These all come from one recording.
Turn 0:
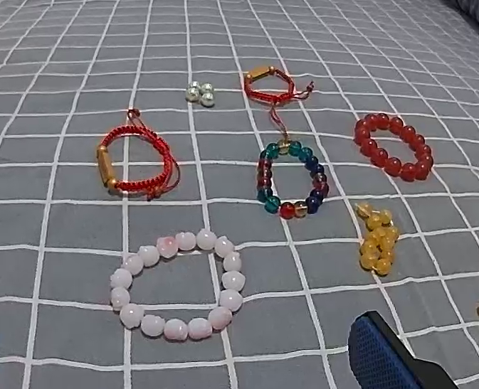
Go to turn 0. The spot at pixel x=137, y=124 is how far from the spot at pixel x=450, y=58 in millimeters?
roughly 473mm

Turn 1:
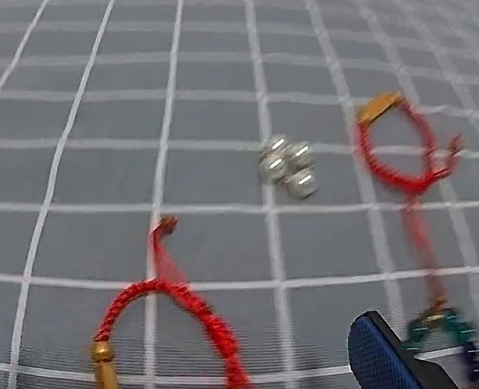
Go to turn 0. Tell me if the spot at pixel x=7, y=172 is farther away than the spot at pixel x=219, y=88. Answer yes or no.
no

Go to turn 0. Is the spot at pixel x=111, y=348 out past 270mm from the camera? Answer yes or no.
no

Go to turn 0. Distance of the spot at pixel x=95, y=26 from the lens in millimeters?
roughly 499mm

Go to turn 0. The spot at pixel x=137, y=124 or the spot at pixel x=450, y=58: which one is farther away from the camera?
the spot at pixel x=450, y=58

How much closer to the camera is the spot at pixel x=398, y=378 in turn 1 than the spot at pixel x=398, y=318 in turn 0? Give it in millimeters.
146mm

